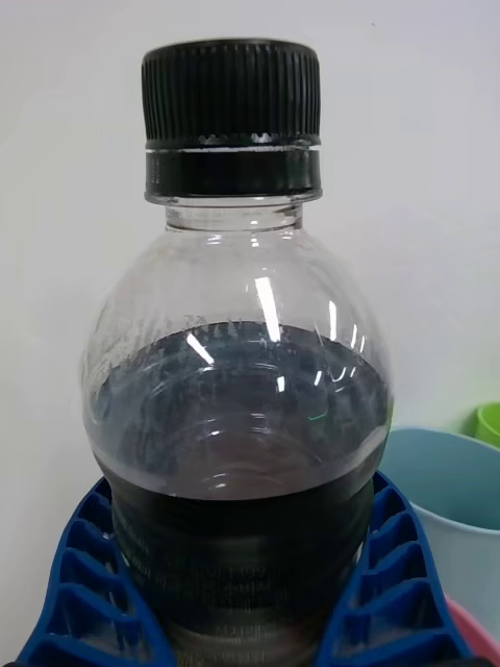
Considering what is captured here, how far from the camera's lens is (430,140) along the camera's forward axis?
38.1 cm

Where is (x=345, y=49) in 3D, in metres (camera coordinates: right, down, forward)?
(0.076, -0.224, 0.317)

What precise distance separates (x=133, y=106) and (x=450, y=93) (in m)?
0.299

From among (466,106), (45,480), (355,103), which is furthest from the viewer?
(466,106)

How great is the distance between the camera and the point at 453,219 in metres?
0.422

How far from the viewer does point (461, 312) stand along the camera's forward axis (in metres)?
0.466

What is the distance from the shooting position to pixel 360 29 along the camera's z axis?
0.319 metres

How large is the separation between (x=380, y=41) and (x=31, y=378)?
37.2 cm

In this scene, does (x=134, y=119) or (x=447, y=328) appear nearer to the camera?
(x=134, y=119)

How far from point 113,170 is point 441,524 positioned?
1.163 feet

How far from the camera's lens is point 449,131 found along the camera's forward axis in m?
0.390

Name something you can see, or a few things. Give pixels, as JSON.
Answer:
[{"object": "bottle", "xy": [236, 406]}]

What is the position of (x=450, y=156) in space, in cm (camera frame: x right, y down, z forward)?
(19.8, -17.5, 39.8)

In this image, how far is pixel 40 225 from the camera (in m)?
0.250

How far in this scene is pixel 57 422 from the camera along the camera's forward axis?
28.3cm

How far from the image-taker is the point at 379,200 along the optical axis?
1.211ft

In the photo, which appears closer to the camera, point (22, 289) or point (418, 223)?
point (22, 289)

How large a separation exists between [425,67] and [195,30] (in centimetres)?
21.6
